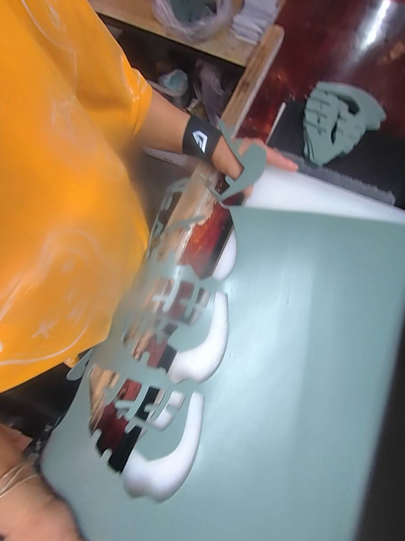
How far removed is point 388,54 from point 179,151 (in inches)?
20.64

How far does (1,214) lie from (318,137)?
1.538 feet

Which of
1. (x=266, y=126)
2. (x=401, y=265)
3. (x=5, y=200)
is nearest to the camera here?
(x=5, y=200)

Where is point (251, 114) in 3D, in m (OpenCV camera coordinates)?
(0.102, -0.321, 0.389)

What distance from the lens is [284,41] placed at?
1.490ft

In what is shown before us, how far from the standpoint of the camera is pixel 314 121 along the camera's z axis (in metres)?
0.355

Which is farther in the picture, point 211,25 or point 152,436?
point 211,25

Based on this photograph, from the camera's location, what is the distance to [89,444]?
27.9cm

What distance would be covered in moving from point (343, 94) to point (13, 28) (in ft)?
1.676

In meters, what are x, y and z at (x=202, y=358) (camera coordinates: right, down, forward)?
(0.001, 0.118, 0.253)

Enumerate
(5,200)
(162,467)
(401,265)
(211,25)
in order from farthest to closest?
(211,25) → (401,265) → (162,467) → (5,200)

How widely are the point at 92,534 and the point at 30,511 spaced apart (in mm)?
76

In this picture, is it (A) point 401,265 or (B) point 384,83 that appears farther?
(B) point 384,83

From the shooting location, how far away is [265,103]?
389 millimetres

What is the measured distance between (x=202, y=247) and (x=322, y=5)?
25.41 inches

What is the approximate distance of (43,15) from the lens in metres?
0.147

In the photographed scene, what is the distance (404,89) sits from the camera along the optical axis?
1.315ft

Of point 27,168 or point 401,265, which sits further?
point 401,265

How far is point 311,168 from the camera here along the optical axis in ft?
1.134

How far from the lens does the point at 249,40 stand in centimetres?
71.1

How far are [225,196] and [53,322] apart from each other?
266 millimetres

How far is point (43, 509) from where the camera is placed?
0.217 m

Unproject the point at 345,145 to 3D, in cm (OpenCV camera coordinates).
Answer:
(26.1, -22.7, 34.2)
